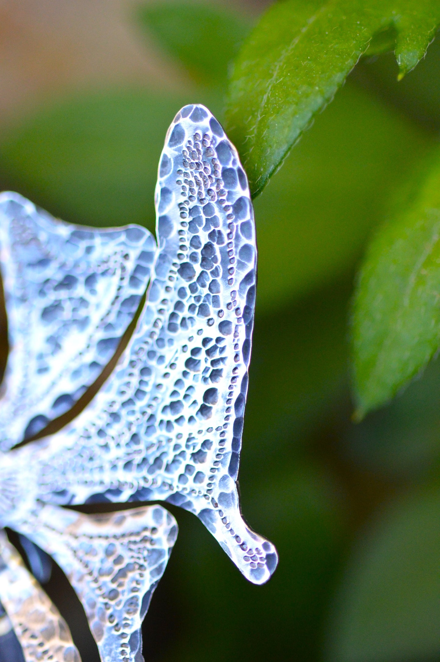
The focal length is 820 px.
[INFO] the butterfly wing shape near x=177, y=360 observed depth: 87 millimetres
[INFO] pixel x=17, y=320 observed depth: 94 millimetres
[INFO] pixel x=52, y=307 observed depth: 94 millimetres
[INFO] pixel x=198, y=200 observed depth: 84 millimetres
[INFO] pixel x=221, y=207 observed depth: 84 millimetres
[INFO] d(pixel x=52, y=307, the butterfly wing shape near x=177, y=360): 17 millimetres
